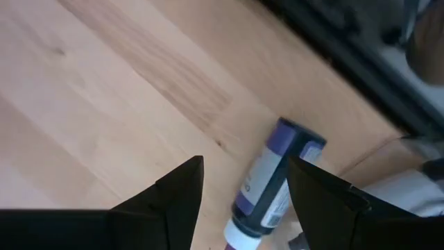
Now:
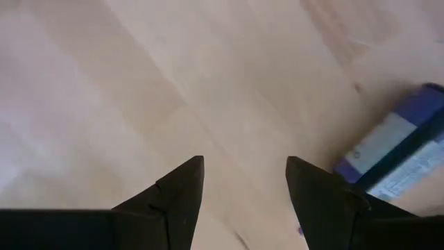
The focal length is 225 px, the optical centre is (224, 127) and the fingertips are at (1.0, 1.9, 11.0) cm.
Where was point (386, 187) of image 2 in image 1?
[273, 211]
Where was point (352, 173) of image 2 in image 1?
[248, 206]
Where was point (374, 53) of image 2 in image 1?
[223, 117]
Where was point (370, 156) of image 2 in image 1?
[257, 186]
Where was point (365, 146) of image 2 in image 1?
[252, 179]
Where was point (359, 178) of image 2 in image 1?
[253, 209]
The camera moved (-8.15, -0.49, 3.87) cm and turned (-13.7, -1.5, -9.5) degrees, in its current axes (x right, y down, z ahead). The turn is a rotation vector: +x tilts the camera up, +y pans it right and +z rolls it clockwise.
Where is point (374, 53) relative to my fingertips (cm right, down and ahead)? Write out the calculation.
In image 1: (223, 117)
Lens distortion: small
Without the rotation = (223, 117) rotated by (13.7, 1.5, 9.5) degrees = (235, 62)
Disparity in x = 235 - 374 = -139 px
Pixels from centre = 235 - 224 = 11 px
Depth = (focal length × move right - pixels from centre × move ahead) / disparity = (225 × (-8.15) - 11 × 3.87) / (-139) = (-1833.75 - 42.57) / (-139) = -1876.32 / (-139) = 13.5 cm
Right of the camera = (x - centre x) × depth / focal length = (374 - 224) × 13.5 / 225 = 9.0 cm
Down from the camera = (y - centre y) × depth / focal length = (53 - 127) × 13.5 / 225 = -4.4 cm
From the fingertips = (right, down, depth) - fingertips = (9.0, -4.4, 13.5) - (1.0, 1.9, 11.0) = (8.0, -6.3, 2.5) cm
Between the fingers? no
